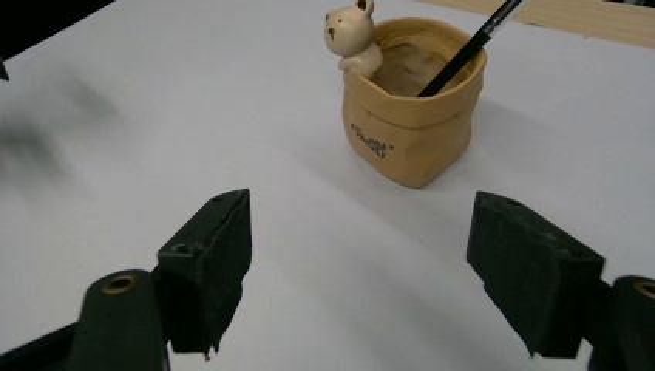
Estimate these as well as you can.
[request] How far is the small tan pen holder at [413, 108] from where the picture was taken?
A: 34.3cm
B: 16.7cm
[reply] B
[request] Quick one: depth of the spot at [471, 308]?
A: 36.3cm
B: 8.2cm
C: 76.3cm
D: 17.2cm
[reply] D
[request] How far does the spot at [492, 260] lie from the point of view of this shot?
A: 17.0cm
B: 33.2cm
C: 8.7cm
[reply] C
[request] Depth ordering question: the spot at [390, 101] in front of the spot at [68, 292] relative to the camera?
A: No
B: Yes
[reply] B
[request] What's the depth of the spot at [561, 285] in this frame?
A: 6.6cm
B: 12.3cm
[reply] A
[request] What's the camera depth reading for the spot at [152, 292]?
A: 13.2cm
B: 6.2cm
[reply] B
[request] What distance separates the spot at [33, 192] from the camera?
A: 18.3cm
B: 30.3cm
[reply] B
